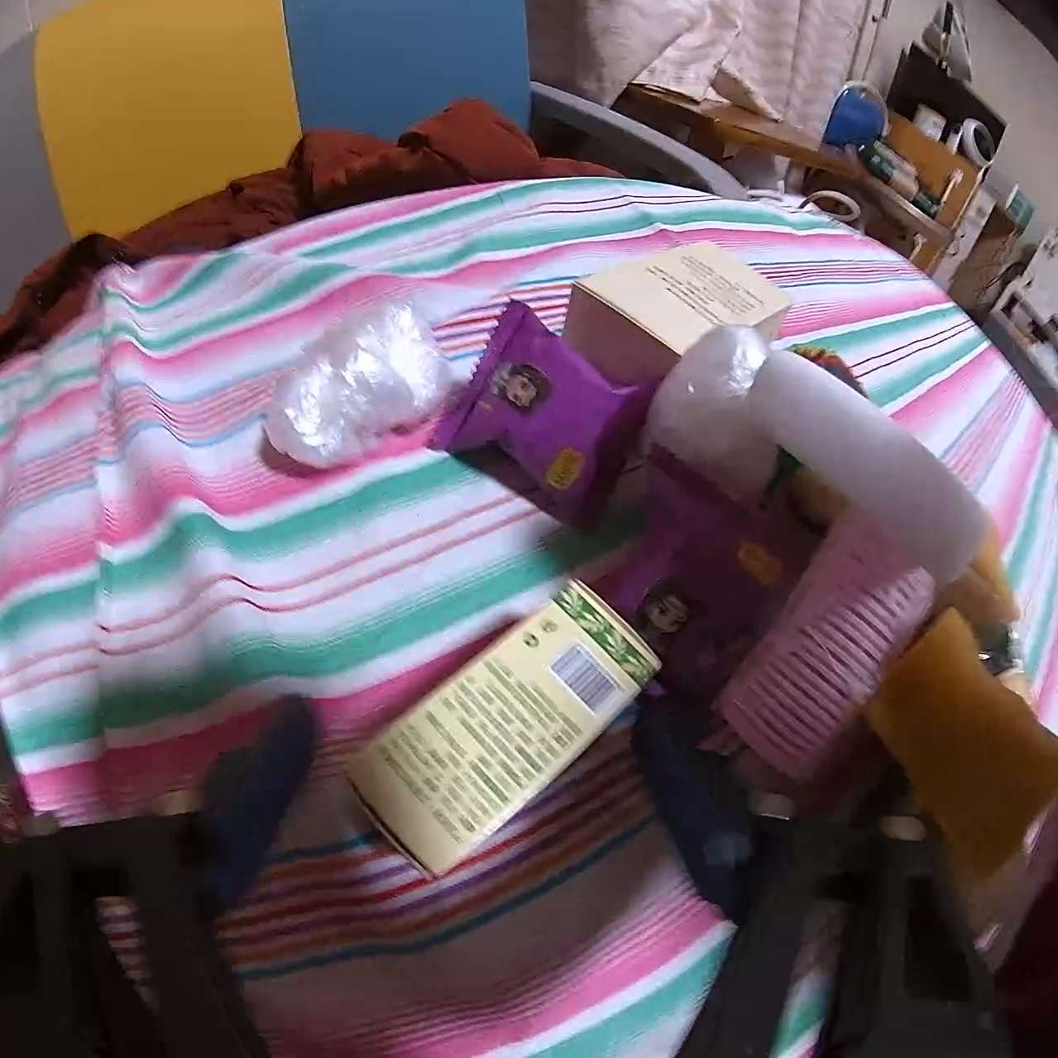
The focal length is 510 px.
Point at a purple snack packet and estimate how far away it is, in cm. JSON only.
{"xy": [535, 399], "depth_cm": 14.8}
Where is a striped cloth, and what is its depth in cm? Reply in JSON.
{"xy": [168, 581], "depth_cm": 13.7}
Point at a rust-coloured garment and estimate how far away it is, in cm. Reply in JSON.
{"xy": [466, 145], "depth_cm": 27.0}
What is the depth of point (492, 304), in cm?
21.3
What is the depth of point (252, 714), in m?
0.12
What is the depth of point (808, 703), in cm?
9.6
